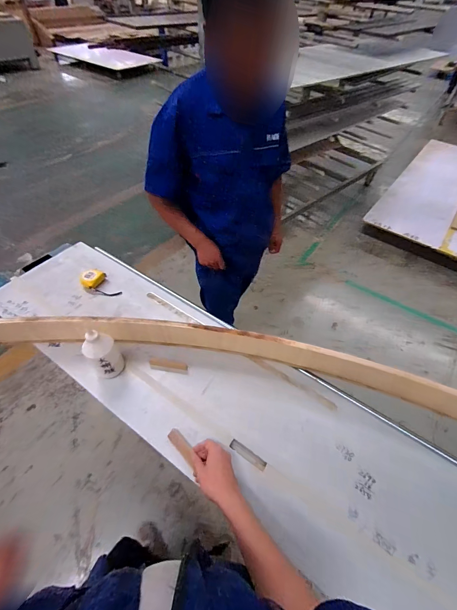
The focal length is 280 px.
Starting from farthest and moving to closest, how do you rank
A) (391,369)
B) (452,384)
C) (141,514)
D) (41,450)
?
(452,384) → (41,450) → (141,514) → (391,369)

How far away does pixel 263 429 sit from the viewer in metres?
0.676

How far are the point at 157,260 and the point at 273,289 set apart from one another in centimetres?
96.4

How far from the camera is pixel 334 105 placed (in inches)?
91.25

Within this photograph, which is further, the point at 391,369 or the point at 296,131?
the point at 296,131

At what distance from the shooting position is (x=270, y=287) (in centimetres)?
208.6

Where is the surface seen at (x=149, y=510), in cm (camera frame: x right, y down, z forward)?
(-35.3, 92.6, 126.6)

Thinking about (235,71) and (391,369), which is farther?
(235,71)

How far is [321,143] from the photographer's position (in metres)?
2.486

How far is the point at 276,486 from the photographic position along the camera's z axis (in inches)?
23.40

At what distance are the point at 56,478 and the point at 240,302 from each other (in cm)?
145.6

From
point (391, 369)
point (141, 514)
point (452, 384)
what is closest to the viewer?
point (391, 369)

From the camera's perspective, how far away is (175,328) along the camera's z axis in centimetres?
73.8

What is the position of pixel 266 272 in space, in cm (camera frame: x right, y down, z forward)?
(27.9, -23.8, 208.9)

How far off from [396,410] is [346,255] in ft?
4.088

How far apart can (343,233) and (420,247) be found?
651 millimetres

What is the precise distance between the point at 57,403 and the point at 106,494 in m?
0.568

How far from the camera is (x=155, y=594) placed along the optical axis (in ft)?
0.999

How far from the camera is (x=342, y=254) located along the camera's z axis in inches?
93.97

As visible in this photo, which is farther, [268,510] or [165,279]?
[165,279]

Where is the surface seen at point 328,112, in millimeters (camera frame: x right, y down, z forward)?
(828, -1591, 2349)

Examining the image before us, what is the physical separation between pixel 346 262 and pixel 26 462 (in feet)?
8.026

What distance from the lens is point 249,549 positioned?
1.455ft
